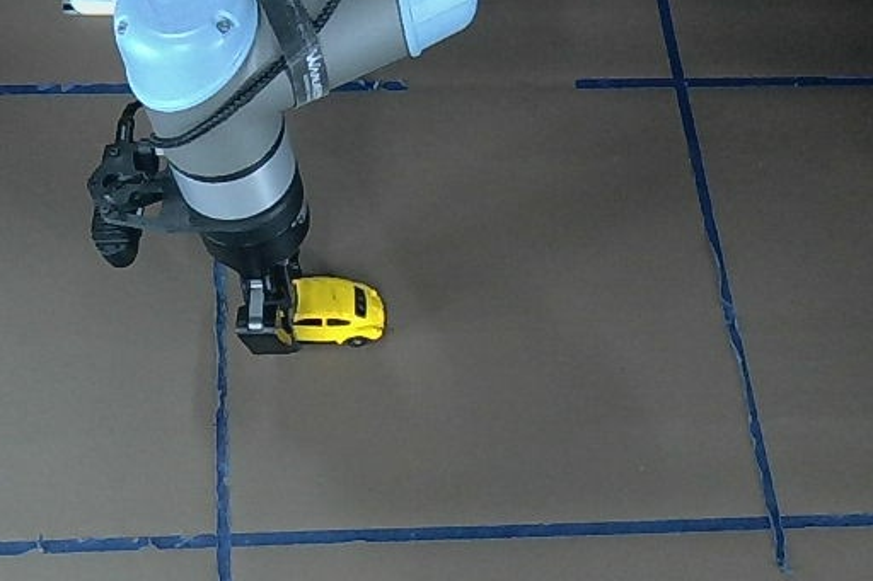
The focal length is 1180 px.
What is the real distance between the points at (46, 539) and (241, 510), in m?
0.138
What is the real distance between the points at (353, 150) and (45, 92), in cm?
26.3
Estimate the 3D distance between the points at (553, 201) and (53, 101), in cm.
42.1
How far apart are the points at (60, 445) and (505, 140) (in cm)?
44.5
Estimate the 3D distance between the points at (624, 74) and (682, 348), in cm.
26.4
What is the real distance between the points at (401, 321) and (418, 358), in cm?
3.6
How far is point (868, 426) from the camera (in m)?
0.887
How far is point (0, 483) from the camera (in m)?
0.843
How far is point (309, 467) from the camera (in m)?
0.856
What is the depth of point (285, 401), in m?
0.881
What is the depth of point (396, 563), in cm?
83.3
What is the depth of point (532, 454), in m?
0.873
